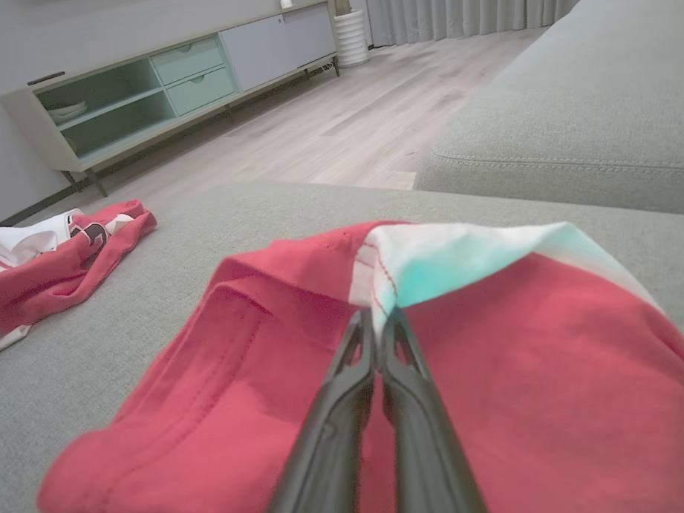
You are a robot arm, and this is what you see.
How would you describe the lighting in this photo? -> The scene is brightly and fairly evenly lit.
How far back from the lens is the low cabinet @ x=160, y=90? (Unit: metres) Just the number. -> 2.00
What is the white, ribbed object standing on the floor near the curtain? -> A plant pot
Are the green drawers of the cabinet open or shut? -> The green drawers are shut.
